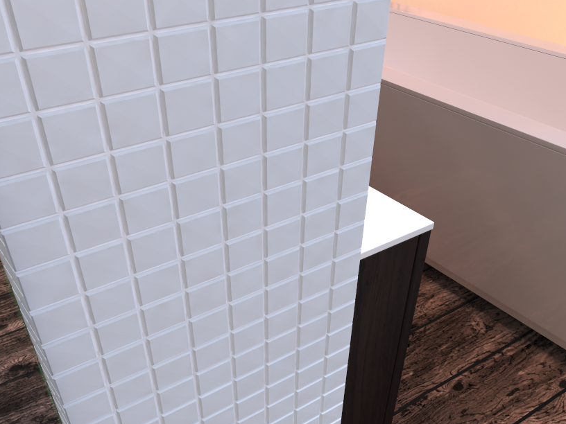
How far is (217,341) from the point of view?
11.4 inches

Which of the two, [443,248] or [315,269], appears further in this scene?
[443,248]

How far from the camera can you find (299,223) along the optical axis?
0.92ft

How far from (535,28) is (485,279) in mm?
2606

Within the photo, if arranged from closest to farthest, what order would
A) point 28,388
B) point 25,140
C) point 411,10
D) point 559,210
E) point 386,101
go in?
point 25,140, point 28,388, point 559,210, point 386,101, point 411,10

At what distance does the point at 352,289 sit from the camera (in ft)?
1.10

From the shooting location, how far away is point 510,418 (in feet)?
5.38

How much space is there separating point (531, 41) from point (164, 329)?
7.75 ft

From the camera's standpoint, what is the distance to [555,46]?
226 cm

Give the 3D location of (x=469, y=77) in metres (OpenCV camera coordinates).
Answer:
(0.76, -0.54, 2.53)

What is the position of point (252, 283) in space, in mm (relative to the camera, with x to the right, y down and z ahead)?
(-14, 33, 282)

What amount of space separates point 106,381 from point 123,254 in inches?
2.7

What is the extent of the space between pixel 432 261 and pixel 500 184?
20.8 inches

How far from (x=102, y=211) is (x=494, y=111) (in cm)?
165

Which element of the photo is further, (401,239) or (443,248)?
(443,248)

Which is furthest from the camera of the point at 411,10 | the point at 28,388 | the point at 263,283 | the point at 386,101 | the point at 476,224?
the point at 411,10

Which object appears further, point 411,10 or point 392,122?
point 411,10

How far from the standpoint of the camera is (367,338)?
0.88m

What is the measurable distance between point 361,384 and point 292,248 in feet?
2.35

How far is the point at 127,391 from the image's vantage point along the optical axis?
27 centimetres

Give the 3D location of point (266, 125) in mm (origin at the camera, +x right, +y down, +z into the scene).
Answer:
(-7, -33, 241)

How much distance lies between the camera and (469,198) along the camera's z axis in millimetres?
1816

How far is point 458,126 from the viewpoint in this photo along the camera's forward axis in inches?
69.2
